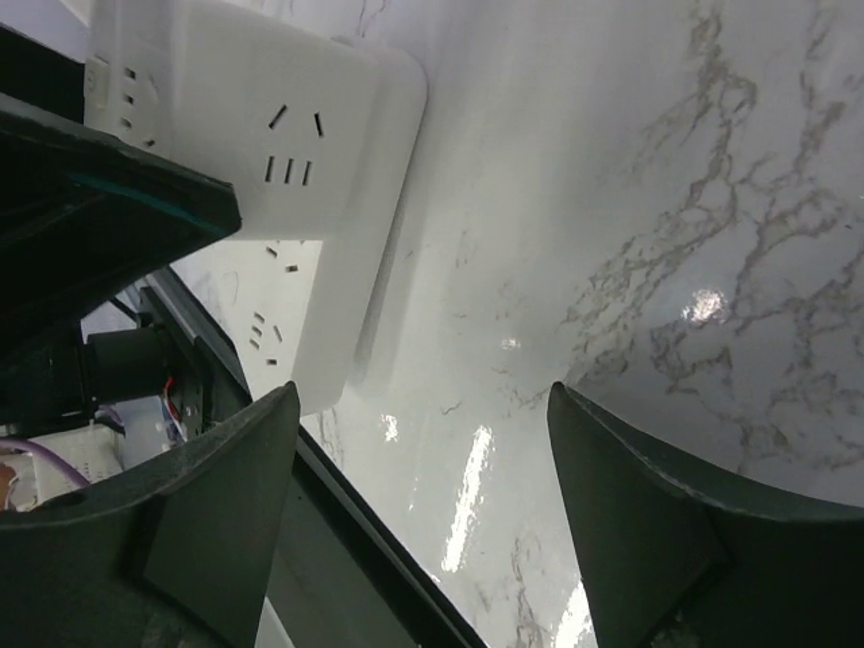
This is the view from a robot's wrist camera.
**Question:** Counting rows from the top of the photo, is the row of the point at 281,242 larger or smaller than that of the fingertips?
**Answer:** Smaller

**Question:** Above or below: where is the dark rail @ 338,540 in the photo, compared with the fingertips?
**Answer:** Below

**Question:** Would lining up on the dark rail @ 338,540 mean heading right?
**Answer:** No

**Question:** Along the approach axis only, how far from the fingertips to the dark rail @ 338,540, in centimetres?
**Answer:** 1.3cm

